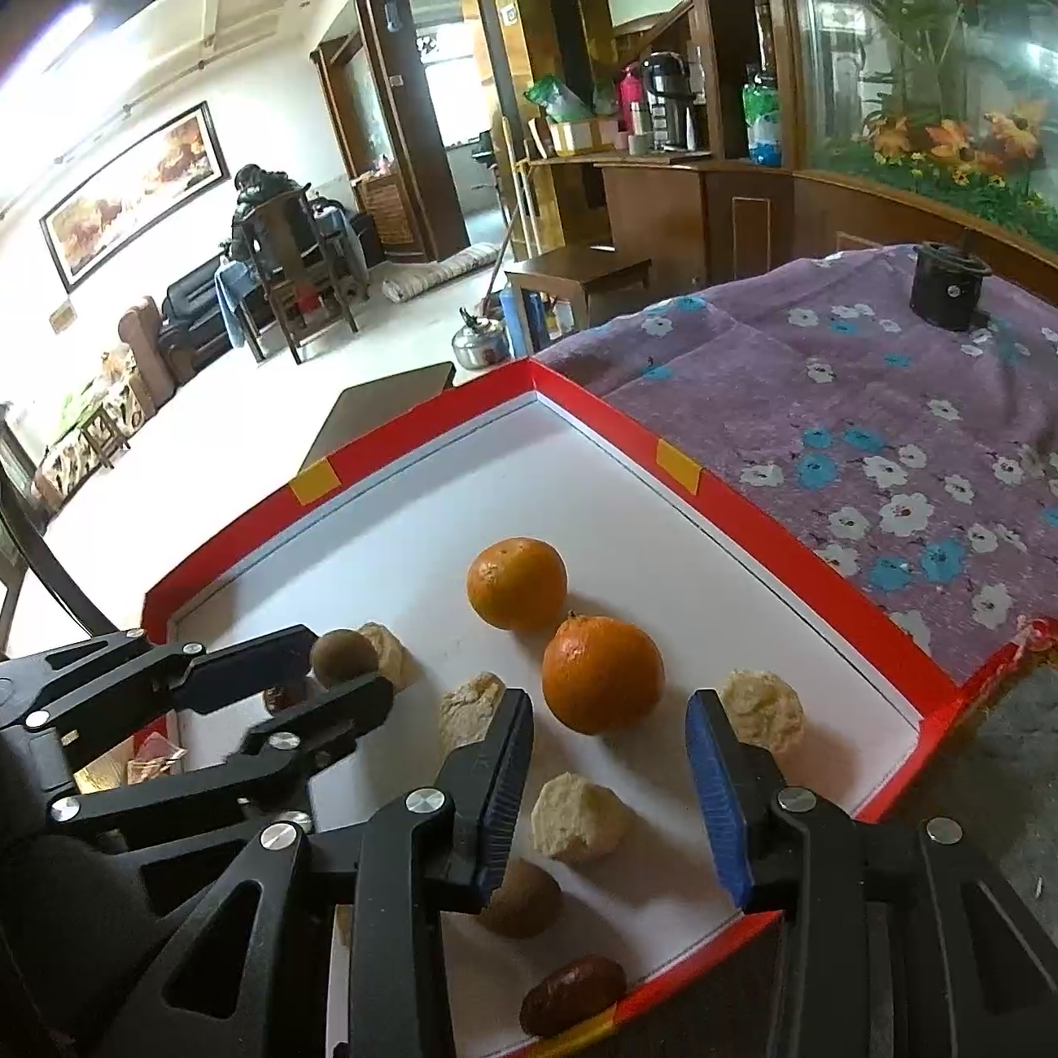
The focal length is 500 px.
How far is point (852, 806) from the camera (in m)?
0.125
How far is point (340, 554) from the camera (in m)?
0.216
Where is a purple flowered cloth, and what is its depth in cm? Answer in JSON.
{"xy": [924, 456], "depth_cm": 21.3}
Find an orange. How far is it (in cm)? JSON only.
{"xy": [603, 670], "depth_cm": 13.0}
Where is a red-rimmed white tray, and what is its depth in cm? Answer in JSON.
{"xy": [377, 531], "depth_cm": 22.2}
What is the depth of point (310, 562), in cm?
21.6
